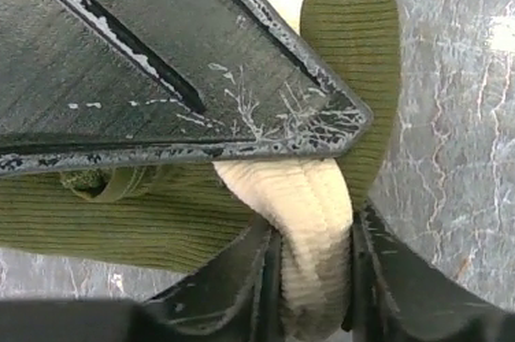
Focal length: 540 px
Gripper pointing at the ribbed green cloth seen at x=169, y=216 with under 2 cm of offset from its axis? no
